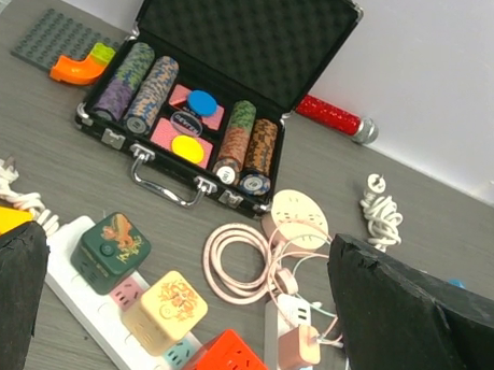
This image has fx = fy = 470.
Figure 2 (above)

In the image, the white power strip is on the left.
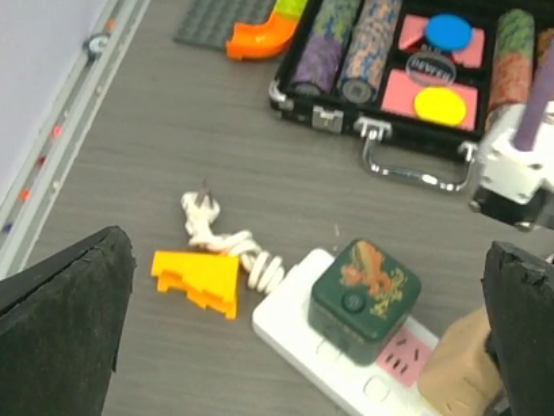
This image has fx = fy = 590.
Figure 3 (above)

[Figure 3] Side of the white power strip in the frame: right.
